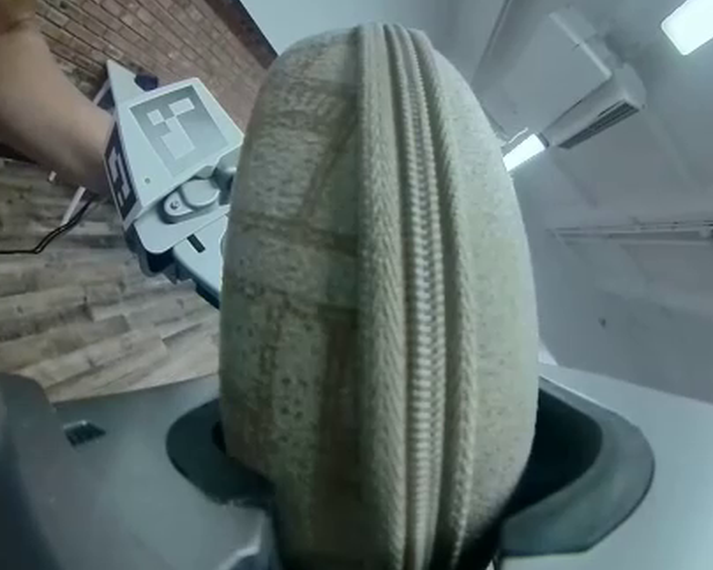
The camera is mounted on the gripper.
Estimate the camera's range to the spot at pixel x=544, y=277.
434.5 centimetres
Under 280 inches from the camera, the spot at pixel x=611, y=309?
yes
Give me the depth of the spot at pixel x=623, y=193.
192.7 centimetres
